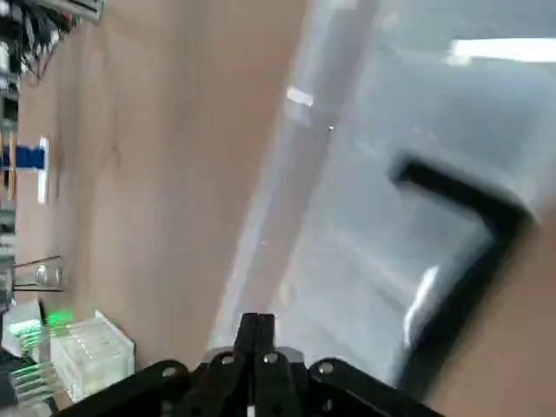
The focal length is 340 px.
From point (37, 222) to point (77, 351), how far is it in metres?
0.916

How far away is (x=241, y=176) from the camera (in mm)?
424

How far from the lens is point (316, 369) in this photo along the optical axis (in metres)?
0.104

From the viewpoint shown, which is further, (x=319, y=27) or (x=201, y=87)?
(x=201, y=87)

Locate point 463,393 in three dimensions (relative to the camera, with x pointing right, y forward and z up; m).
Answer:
(0.130, 0.235, -0.130)

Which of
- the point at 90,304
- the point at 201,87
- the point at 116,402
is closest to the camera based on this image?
the point at 116,402

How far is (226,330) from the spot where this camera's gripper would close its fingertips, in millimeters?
316

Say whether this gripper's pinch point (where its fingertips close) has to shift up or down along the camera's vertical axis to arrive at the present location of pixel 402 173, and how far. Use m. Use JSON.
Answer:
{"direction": "up", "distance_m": 0.084}

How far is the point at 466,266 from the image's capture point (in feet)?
0.770

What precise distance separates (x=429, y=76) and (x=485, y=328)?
18.7 centimetres

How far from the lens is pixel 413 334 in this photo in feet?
0.864

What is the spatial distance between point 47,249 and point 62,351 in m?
0.698

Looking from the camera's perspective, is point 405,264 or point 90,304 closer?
point 405,264

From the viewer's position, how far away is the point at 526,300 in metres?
0.208

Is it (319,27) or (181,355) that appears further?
(181,355)

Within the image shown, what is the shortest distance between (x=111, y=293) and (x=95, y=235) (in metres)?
0.170

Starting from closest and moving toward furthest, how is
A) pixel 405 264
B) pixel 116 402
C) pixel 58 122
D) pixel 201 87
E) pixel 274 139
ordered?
pixel 116 402
pixel 405 264
pixel 274 139
pixel 201 87
pixel 58 122

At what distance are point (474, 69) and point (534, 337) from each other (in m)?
0.179

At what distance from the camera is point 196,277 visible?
1.637 ft

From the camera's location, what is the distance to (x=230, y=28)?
1.444 ft

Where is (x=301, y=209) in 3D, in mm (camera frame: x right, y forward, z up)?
(24, 353, 0)

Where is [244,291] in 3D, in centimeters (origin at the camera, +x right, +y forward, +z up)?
(-4.3, 42.0, -10.2)

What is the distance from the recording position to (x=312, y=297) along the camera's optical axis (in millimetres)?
342

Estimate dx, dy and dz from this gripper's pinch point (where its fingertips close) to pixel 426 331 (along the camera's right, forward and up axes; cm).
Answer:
(12.1, 10.0, -3.8)

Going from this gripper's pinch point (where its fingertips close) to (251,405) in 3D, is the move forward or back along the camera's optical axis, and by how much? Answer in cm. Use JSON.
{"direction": "back", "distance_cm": 3.7}

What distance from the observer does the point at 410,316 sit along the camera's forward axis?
0.873ft

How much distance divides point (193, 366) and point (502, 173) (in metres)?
0.477
